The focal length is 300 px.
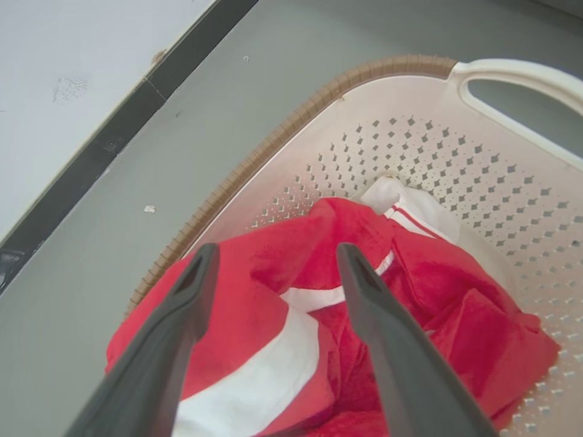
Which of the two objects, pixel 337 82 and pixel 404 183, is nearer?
pixel 337 82

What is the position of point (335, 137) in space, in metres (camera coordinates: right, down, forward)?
(0.032, -0.059, 0.217)

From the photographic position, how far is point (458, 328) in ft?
0.677

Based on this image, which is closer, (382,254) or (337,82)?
(337,82)

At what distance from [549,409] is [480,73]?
0.191 m

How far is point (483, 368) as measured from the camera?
18.9cm

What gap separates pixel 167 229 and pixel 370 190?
0.246 m

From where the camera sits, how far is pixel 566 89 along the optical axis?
13.7 cm

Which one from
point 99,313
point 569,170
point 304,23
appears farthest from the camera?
point 304,23

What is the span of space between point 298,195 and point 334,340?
0.359 feet

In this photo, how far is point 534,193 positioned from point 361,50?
0.915 ft

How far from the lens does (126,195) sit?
0.392m

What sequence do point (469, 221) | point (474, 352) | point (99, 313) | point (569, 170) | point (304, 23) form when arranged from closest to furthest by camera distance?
point (569, 170) < point (474, 352) < point (469, 221) < point (99, 313) < point (304, 23)

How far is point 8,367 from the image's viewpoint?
36.0 cm

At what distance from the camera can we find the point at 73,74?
313 mm

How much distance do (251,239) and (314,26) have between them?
1.246 ft

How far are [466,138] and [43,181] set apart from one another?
46.3 centimetres

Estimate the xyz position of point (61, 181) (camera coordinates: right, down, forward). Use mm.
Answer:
(-304, -48, 373)

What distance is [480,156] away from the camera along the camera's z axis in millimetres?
201

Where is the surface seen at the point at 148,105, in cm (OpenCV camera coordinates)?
(-20.0, -15.9, 40.2)

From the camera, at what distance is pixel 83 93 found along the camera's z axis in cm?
33.3

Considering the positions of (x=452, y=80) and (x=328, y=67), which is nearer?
(x=452, y=80)

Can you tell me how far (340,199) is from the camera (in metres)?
0.254
